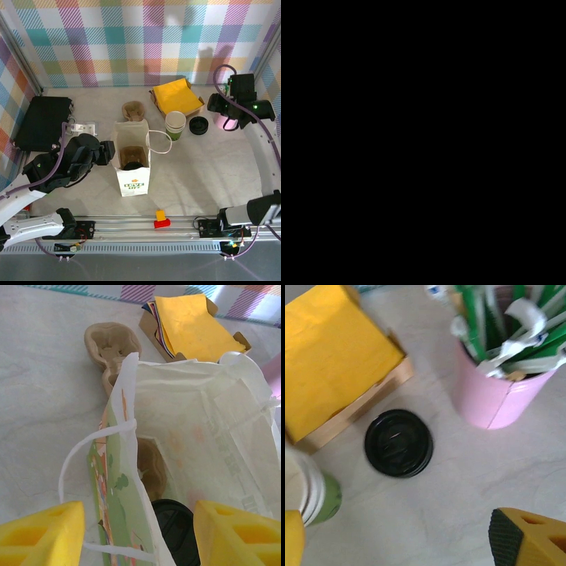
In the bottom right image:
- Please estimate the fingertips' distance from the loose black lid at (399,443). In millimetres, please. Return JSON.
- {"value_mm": 278}
